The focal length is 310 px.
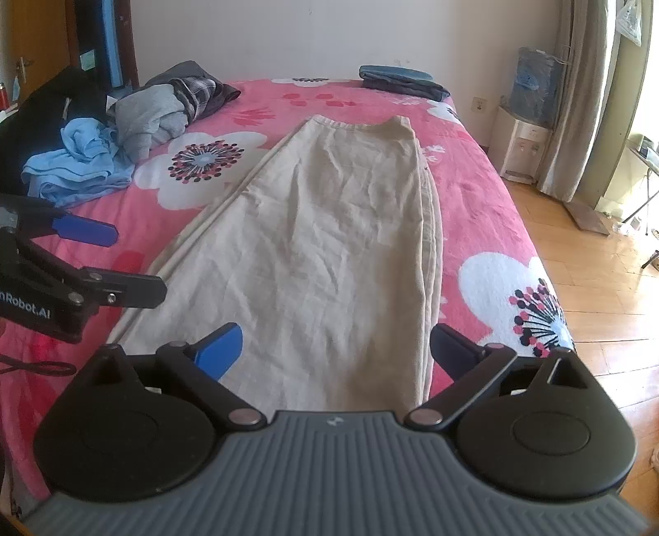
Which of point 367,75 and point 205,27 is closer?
point 367,75

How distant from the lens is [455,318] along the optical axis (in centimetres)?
25.8

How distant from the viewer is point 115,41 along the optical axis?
4.828 ft

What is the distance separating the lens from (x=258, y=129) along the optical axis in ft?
1.820

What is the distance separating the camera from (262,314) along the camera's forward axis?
25.7 centimetres

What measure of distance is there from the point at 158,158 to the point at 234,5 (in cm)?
157.0

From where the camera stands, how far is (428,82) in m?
0.784

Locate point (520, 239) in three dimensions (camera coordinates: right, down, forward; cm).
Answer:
(23.5, -2.9, 33.5)

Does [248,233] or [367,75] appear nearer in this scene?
[248,233]

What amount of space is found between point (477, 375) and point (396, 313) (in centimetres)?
18.4

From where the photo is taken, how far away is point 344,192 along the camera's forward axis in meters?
0.362

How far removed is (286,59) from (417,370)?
6.005 feet

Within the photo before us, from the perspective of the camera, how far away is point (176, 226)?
1.127 ft

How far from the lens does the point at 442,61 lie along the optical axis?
1.351 m

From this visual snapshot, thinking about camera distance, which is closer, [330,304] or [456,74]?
[330,304]

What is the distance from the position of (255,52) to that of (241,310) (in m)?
1.818

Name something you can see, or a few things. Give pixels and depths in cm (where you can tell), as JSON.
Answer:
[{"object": "wooden floor", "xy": [593, 264], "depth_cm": 107.0}, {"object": "water dispenser", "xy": [521, 144]}]

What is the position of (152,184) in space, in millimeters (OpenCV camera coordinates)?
(-275, -119, 411)
